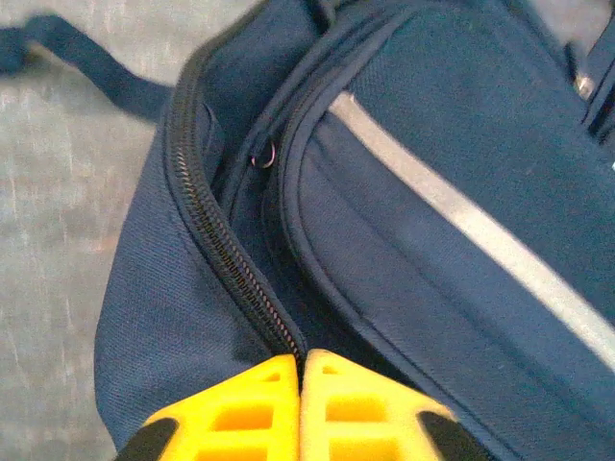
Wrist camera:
* **horizontal and vertical fingertip correction for the dark strap at 135,95:** 0.092 m left, 0.050 m up.
* **fingertips nearer the zipper teeth or the backpack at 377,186:** The zipper teeth.
